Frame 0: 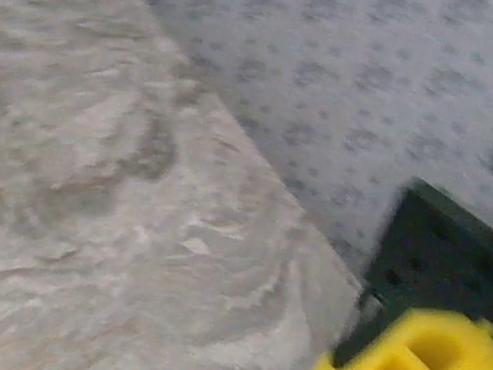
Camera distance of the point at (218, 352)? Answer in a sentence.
From the viewpoint of this photo, the point at (218, 352) is 50.2 centimeters away.
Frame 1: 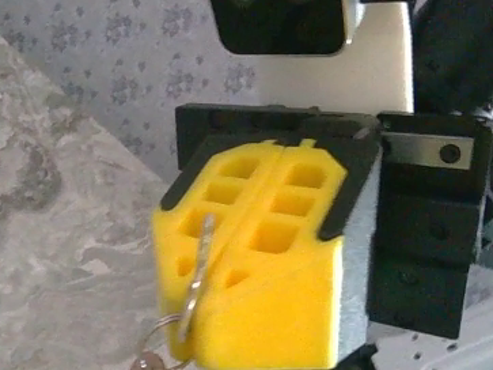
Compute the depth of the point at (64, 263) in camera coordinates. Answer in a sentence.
The range from the camera to the point at (64, 263) is 51.8 centimeters.
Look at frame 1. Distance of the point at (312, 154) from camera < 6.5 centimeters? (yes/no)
no
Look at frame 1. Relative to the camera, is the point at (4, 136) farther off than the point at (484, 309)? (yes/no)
yes
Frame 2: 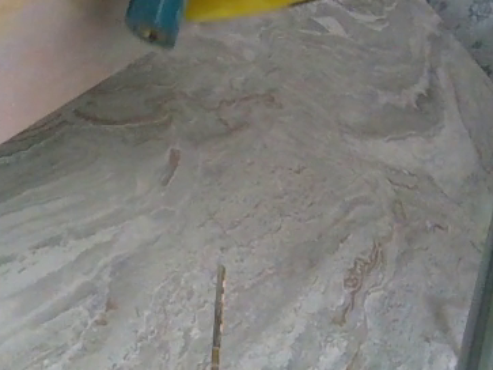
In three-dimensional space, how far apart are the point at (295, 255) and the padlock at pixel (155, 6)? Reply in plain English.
Straight-line distance, the point at (295, 255) to the padlock at pixel (155, 6): 18.9 centimeters.
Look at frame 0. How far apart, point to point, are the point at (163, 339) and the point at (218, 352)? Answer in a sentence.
Measured point to point, the point at (163, 339) and the point at (218, 352) are 6.5 centimeters apart.
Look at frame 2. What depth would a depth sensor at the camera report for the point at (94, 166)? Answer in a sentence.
The point at (94, 166) is at a depth of 22.2 centimeters.
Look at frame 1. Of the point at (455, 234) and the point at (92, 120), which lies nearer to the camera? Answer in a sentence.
Looking at the point at (455, 234) and the point at (92, 120), the camera sits closer to the point at (455, 234).
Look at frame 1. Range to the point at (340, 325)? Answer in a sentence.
The distance between the lens and the point at (340, 325) is 12.1 centimeters.
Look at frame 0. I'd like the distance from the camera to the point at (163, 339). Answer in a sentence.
The point at (163, 339) sits 46.3 centimeters from the camera.
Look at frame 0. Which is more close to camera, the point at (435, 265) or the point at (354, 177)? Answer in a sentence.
Checking the point at (435, 265) against the point at (354, 177), the one with less depth is the point at (435, 265).
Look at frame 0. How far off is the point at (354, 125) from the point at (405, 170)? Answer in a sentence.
Taking depth into account, the point at (405, 170) and the point at (354, 125) are 8.8 centimeters apart.
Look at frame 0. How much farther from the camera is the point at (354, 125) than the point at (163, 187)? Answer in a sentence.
Relative to the camera, the point at (354, 125) is deeper than the point at (163, 187) by 15.9 centimeters.
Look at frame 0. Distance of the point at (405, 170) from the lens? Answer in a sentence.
The point at (405, 170) sits 72.1 centimeters from the camera.
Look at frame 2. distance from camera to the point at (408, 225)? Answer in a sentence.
The point at (408, 225) is at a depth of 36.5 centimeters.
